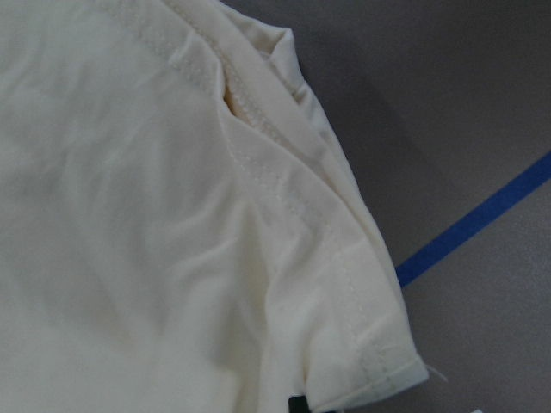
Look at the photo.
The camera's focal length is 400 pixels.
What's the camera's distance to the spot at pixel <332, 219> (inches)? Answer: 6.3
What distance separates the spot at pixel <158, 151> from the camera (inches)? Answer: 7.1
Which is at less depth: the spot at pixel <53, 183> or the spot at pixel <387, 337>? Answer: spot at pixel <387, 337>
